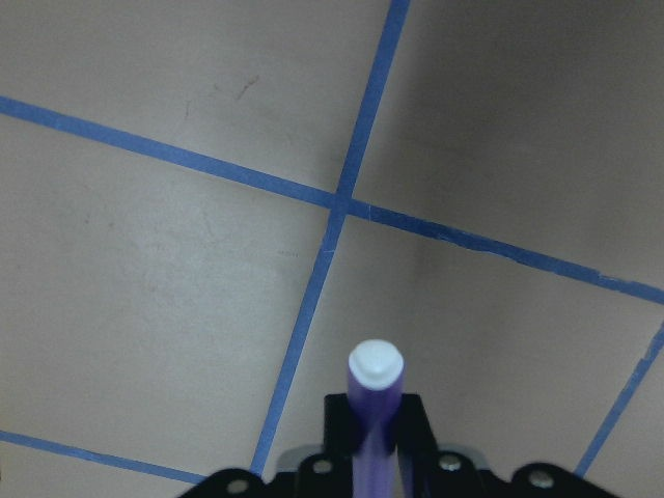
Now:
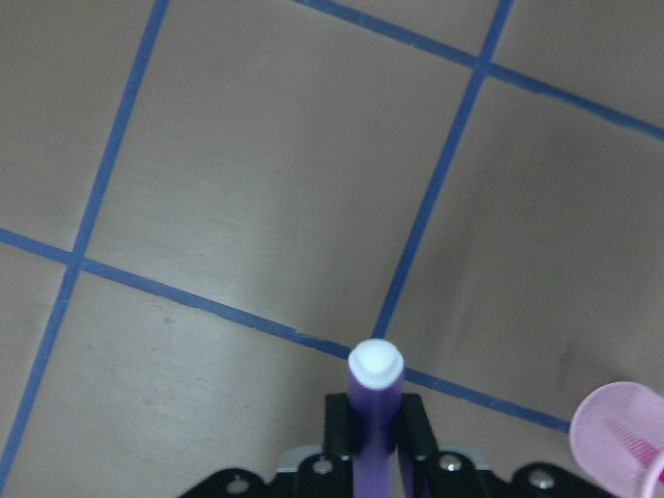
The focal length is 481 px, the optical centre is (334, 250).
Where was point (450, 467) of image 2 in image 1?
on the gripper
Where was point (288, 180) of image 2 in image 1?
[618, 86]
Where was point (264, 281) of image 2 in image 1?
[568, 218]
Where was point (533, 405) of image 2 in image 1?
out of view
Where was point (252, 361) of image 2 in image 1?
[543, 308]
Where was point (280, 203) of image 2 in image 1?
[603, 119]
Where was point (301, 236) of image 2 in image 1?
[623, 160]
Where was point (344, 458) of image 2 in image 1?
on the gripper
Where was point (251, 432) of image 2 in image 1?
[533, 380]
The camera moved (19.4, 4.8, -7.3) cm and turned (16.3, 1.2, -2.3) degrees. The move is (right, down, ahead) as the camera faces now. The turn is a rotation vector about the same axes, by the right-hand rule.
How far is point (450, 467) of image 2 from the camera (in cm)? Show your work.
Match in image 1: it moves with the camera, so can't triangulate
Depth ≈ 11.3 cm
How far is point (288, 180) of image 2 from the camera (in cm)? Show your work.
Match in image 1: (618, 86)
Lens distortion: small
Without the rotation = (618, 86) rotated by (-16.3, -1.2, 2.3) degrees = (594, 240)
Parallax in x = 594 - 288 = 306 px
Pixels from centre = 594 - 334 = 260 px
Depth = (focal length * move right - pixels from centre * move ahead) / parallax = (481 * 19.4 - 260 * (-7.3)) / 306 = (9331.4 - (-1898)) / 306 = 11229.4 / 306 = 36.7 cm
